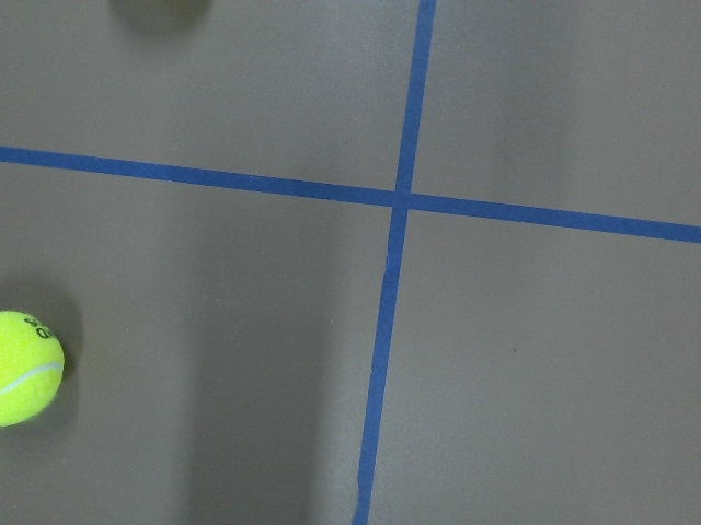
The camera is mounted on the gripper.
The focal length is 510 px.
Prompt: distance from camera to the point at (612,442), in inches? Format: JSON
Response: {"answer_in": 12.4}

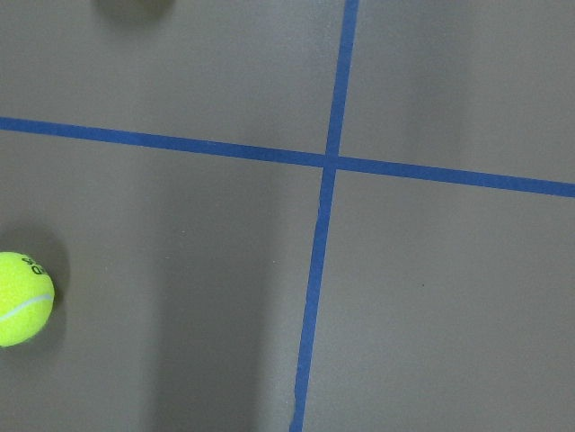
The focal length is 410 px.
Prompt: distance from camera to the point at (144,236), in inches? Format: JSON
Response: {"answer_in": 12.9}

